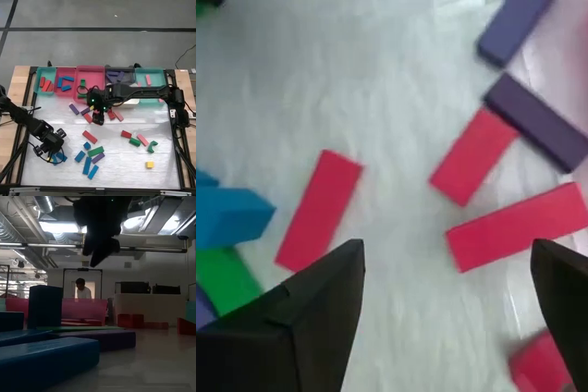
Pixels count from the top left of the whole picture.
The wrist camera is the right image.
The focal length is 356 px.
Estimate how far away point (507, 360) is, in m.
0.238
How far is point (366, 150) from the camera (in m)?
0.258
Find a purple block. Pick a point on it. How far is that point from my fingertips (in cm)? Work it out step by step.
Where the fingertips would meet: at (448, 255), depth ≈ 10.9 cm
Purple block: at (538, 122), depth ≈ 22.5 cm
Forward = object depth - fingertip depth = 22.5 - 10.9 = 11.6 cm
Right of the fingertips ≈ 6.8 cm
Down from the fingertips ≈ -6.5 cm
Distance = sqrt(forward^2 + right^2 + down^2) = sqrt(11.6^2 + 6.8^2 + (-6.5)^2) = 14.9 cm
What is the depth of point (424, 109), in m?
0.252
